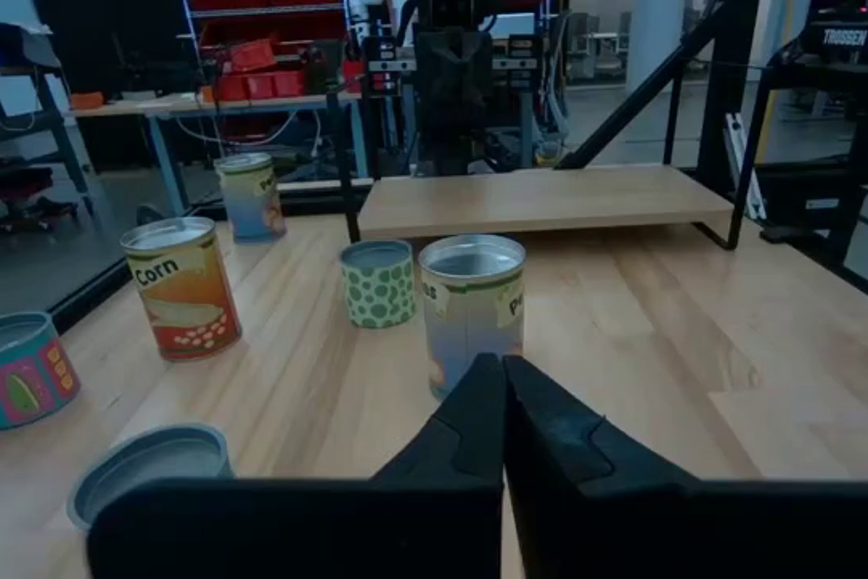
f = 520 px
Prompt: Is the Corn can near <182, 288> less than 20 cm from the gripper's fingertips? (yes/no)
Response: no

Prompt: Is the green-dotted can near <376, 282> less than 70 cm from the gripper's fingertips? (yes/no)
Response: yes

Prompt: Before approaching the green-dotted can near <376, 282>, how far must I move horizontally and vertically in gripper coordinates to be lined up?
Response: left 8.3 cm, then down 8.5 cm

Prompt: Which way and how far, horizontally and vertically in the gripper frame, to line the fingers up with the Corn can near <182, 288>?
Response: left 22.8 cm, then down 7.7 cm

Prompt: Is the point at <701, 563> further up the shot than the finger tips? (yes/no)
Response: no

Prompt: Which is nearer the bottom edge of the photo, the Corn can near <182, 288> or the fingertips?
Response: the fingertips

